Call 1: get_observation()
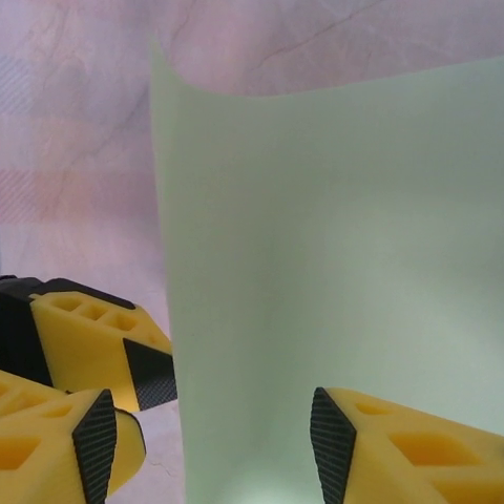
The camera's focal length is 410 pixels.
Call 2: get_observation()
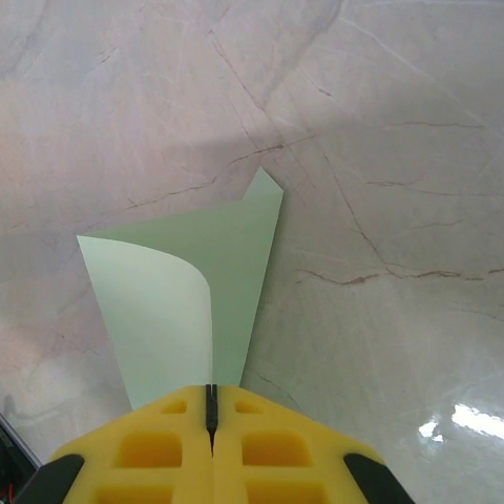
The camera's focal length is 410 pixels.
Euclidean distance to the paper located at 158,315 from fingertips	0.051 metres.
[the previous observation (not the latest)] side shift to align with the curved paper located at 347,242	Right by 0.046 metres.
